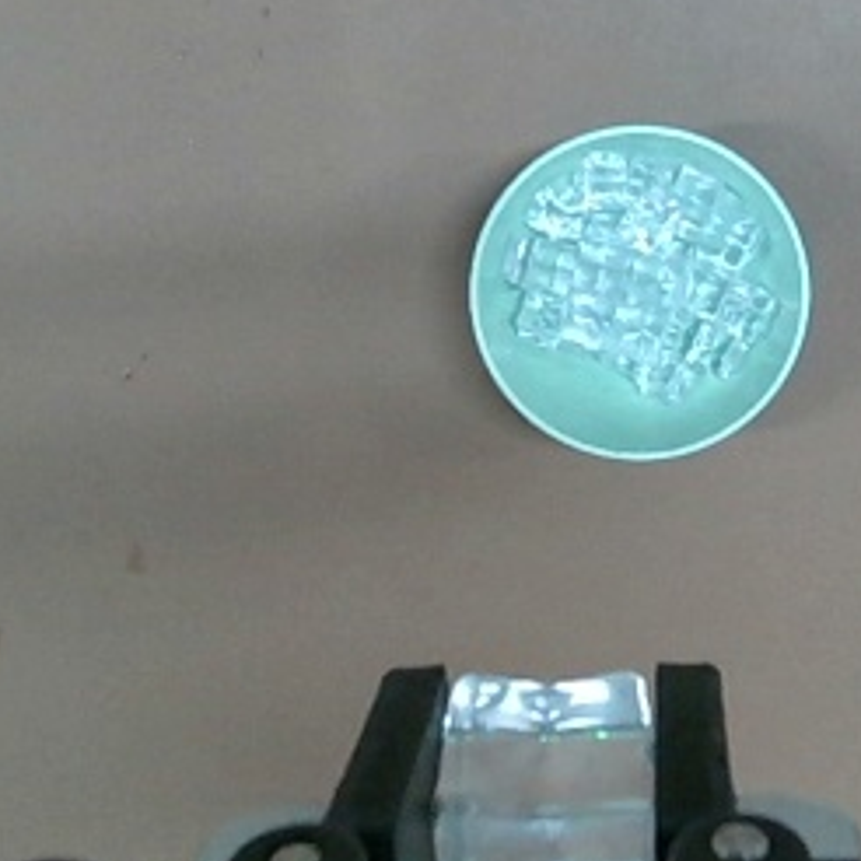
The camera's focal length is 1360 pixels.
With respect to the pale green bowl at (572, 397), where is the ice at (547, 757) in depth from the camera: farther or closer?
closer

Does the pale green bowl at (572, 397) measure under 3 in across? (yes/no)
no

